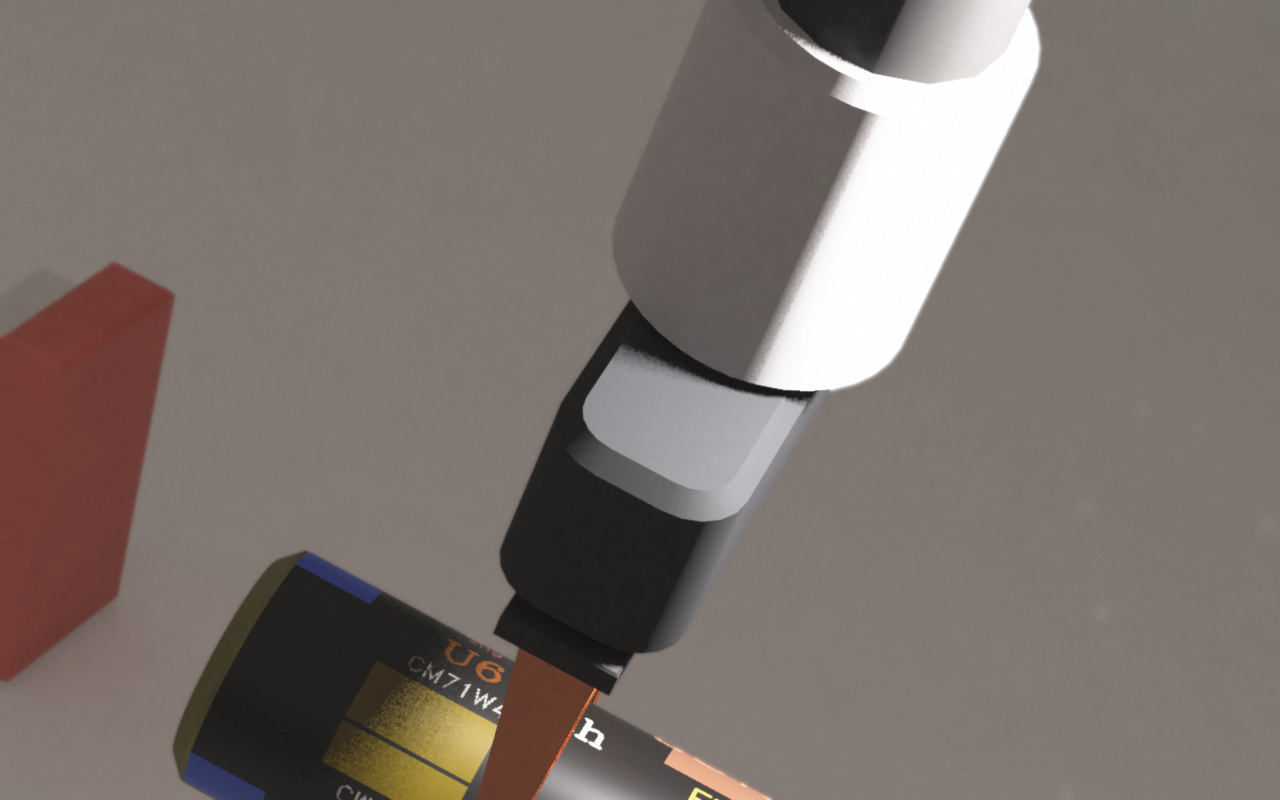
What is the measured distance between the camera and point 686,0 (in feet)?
10.131

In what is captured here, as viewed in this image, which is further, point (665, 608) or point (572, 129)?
point (572, 129)

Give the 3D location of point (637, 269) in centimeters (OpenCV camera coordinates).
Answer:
(0.0, -2.3, 77.9)

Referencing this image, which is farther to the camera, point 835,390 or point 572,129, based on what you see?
point 572,129

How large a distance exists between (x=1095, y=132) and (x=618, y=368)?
231.6 cm

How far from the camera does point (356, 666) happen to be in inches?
34.84

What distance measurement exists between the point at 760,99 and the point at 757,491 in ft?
0.254

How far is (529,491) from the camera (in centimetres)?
77.7

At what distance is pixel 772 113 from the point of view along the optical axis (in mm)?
740

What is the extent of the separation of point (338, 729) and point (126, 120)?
6.434 ft

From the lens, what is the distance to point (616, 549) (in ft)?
2.522

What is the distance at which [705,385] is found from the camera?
778 mm

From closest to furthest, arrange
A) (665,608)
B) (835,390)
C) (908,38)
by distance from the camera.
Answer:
(908,38) → (665,608) → (835,390)

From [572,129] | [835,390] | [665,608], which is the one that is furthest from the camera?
[572,129]

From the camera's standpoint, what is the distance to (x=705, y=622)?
2.518 meters

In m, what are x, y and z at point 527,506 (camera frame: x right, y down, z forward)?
(-0.019, 0.018, 0.777)

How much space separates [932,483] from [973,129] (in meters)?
1.942

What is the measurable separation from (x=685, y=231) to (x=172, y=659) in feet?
5.423

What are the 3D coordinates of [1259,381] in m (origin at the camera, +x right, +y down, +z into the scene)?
(0.393, -0.012, 2.849)

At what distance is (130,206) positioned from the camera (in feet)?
8.965

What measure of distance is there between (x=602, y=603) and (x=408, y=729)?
11.5cm

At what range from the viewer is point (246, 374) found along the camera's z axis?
8.583 ft
